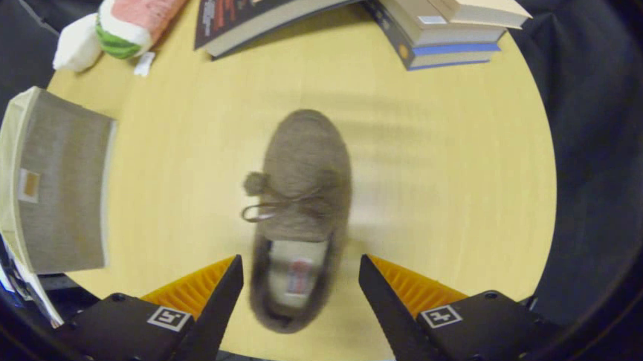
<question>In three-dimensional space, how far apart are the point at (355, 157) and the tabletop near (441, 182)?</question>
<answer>10.4 centimetres.</answer>
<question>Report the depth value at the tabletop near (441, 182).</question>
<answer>24.5 centimetres.</answer>
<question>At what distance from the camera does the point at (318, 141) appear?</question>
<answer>19.8 centimetres.</answer>
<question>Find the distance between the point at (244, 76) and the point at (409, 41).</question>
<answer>21.5 centimetres.</answer>
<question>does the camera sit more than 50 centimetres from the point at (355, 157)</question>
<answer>No.</answer>
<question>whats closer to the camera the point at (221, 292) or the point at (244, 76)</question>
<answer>The point at (221, 292).</answer>
